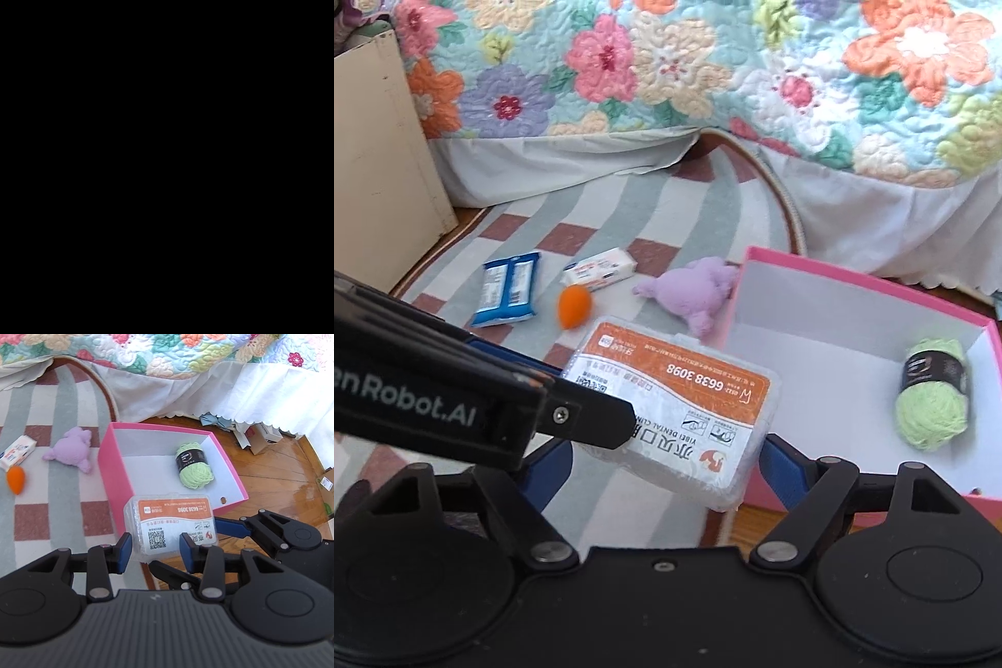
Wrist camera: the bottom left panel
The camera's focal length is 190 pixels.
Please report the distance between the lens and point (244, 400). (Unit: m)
I'd say 0.488 m.
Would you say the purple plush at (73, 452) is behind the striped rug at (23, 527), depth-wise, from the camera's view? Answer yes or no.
Yes
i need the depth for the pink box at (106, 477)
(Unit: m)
Roughly 0.359 m from the viewpoint.
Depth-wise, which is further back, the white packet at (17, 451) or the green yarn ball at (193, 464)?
That's the green yarn ball.
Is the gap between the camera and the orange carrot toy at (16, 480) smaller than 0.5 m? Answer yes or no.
Yes
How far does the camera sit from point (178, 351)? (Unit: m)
Its depth is about 0.336 m.
